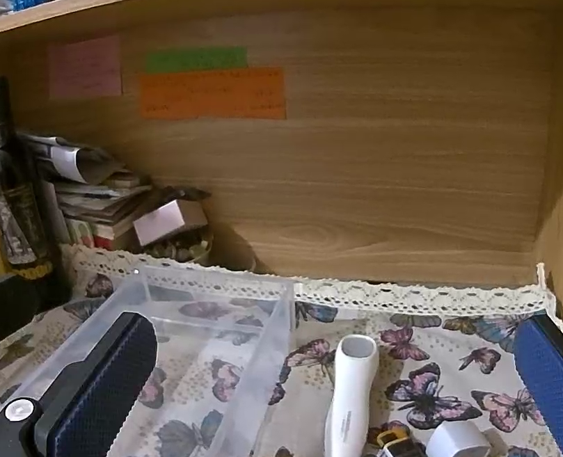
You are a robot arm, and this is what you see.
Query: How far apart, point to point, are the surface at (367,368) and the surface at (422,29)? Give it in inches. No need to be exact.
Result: around 14 inches
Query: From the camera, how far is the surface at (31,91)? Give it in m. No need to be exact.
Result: around 0.59 meters
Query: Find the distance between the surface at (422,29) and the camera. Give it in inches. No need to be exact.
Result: around 16 inches
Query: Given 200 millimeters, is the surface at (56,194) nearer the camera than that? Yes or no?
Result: no
